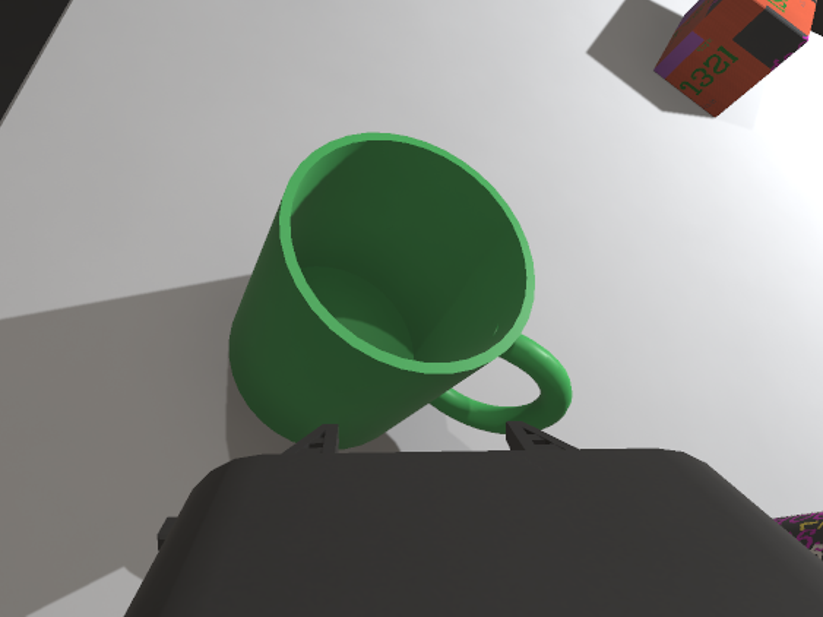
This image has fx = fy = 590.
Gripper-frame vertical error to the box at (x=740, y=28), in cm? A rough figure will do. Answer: About 16 centimeters up.
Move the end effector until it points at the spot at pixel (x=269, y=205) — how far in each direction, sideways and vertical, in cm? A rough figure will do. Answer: Slide 6 centimeters to the left and 5 centimeters up.
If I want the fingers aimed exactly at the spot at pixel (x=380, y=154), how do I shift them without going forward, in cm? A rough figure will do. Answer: Slide 1 centimeter to the left and 7 centimeters up.
